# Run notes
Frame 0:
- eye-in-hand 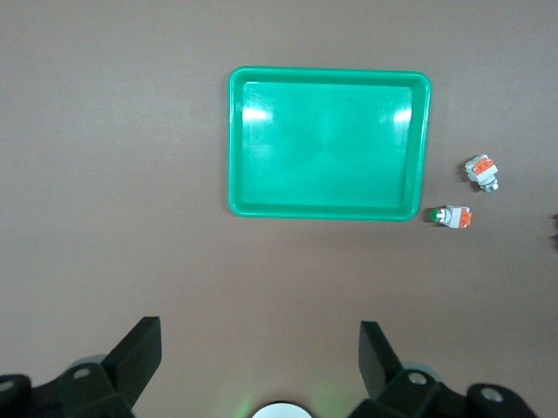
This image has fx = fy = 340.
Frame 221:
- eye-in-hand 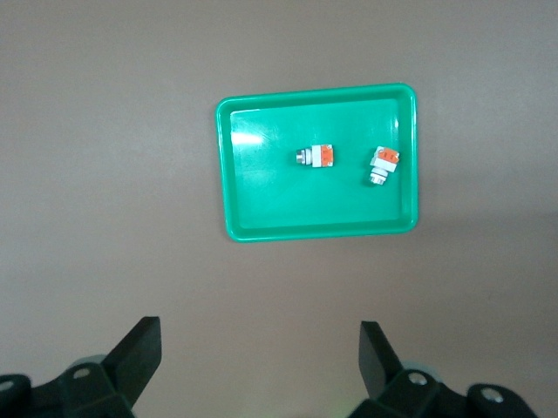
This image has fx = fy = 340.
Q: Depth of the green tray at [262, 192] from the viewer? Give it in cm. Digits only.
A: 61.5
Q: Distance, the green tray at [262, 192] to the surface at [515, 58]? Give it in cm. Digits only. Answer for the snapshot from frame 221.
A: 48.3
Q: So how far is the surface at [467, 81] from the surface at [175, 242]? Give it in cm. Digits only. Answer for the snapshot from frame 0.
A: 59.5
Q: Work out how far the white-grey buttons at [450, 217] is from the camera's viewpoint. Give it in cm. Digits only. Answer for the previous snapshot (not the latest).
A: 59.9
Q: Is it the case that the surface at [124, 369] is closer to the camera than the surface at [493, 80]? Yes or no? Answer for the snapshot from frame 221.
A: Yes.
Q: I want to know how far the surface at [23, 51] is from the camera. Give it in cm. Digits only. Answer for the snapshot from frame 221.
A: 59.0
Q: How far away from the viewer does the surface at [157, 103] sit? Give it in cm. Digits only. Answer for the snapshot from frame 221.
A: 59.6
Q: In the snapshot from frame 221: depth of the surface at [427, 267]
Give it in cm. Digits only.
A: 62.5
